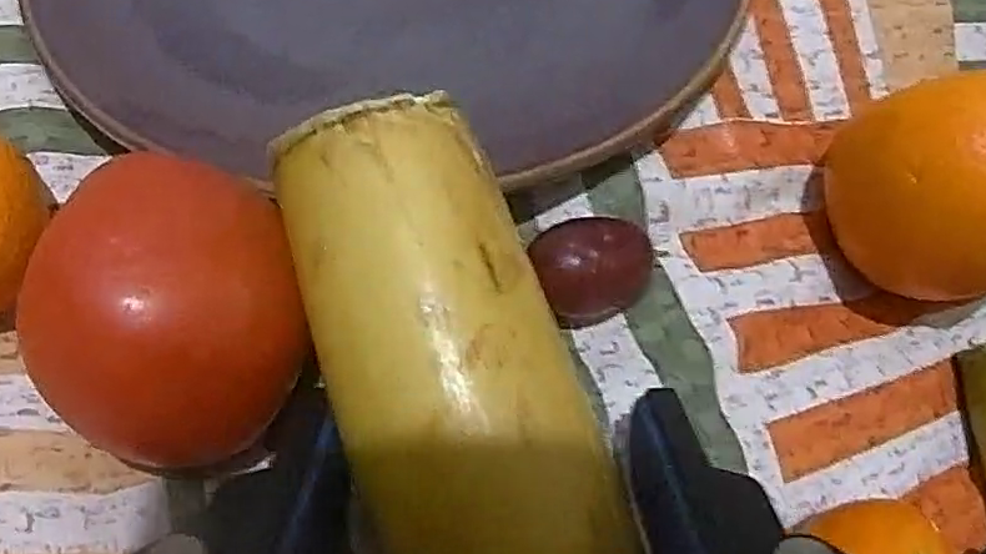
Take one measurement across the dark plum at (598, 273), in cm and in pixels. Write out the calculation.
True size ≈ 2.0 cm
Endpoints: (576, 217), (616, 316)
Size in the image = √((616 - 576)² + (316 - 217)²) = 107 px
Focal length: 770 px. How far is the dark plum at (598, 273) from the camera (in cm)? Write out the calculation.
Distance from the camera = focal length · true size / size in the image = 770 · 2.0 / 107 = 14.4 cm
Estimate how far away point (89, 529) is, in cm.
10.8
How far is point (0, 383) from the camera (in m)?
0.12
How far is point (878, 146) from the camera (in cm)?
14.6
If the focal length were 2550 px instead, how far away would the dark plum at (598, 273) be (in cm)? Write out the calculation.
Distance from the camera = focal length · true size / size in the image = 2550 · 2.0 / 107 = 47.7 cm
